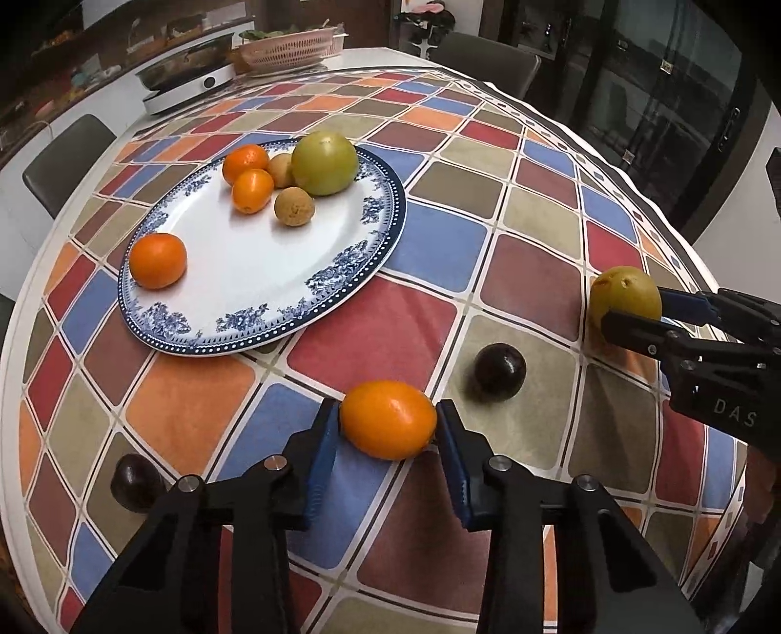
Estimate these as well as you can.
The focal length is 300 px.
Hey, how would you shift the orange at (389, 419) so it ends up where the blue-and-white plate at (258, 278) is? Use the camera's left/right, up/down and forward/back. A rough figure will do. 0.07 metres to the left, 0.06 metres up, 0.06 metres forward
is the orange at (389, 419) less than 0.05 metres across Yes
